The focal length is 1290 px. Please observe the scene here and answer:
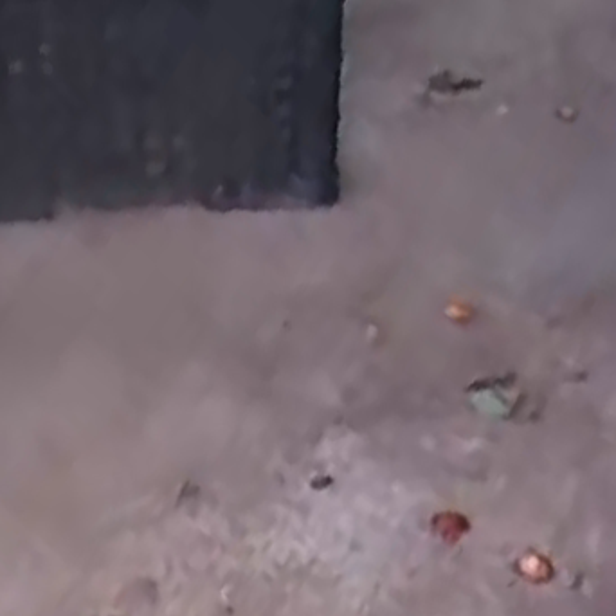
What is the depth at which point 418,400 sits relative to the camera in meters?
0.96

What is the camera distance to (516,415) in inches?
37.87

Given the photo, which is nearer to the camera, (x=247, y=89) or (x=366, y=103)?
(x=247, y=89)

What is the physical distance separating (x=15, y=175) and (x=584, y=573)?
55.6cm

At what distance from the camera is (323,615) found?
2.693ft

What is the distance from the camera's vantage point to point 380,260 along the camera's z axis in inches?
39.77

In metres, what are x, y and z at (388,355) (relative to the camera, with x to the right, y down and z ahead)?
(0.061, 0.036, 0.990)

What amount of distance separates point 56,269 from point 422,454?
33.6cm

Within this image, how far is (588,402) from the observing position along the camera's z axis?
39.36 inches

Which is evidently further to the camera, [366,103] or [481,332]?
[366,103]

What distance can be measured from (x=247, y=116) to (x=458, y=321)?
0.24 m

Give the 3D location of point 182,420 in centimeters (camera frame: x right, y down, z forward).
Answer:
(-8.7, 7.8, 89.6)

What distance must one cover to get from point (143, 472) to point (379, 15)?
585 millimetres

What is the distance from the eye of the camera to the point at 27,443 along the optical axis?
35.47 inches

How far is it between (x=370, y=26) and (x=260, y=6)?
1.155 feet

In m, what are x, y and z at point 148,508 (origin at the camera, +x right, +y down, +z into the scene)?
(-0.106, 0.133, 0.857)

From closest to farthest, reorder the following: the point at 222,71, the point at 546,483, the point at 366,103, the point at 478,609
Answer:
the point at 478,609 < the point at 546,483 < the point at 222,71 < the point at 366,103

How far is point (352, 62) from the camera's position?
4.360 feet

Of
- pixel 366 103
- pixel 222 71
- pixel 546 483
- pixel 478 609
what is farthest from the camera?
pixel 366 103

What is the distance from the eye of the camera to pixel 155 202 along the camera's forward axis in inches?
42.44

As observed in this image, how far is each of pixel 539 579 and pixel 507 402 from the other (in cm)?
15.4

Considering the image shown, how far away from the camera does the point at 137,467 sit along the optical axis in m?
0.88

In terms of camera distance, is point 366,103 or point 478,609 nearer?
point 478,609
